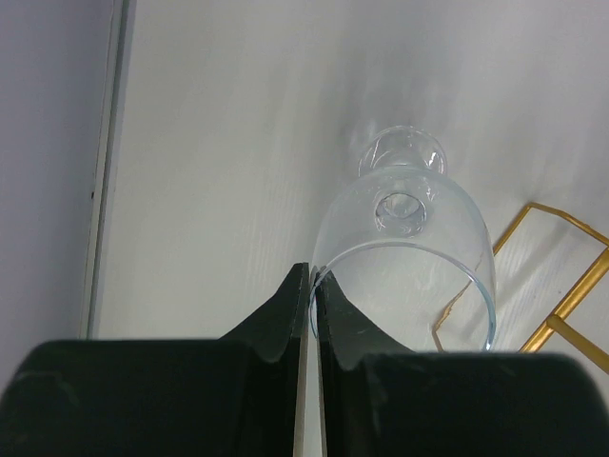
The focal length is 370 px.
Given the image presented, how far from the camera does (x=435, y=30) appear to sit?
31.9cm

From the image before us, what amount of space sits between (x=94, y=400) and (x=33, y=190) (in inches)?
16.74

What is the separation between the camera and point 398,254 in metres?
0.357

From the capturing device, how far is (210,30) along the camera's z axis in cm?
35.1

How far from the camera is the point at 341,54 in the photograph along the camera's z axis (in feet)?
1.099

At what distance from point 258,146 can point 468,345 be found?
0.924 feet

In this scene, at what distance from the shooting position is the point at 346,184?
1.160 feet

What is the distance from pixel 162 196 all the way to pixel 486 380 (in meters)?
0.400

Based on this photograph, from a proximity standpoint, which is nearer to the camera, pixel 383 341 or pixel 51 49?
pixel 383 341

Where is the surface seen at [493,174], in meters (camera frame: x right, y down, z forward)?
(0.164, -0.049, 0.330)

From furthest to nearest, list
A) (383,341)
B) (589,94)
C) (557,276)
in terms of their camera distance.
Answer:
(557,276) → (589,94) → (383,341)

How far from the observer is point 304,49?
1.114 ft

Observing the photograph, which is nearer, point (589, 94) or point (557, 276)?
point (589, 94)

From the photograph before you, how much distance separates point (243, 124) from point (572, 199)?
307mm

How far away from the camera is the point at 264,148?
36.2 centimetres

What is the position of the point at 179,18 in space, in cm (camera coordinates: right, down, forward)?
(-12.5, -20.3, 35.4)

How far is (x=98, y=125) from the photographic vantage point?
0.404 m
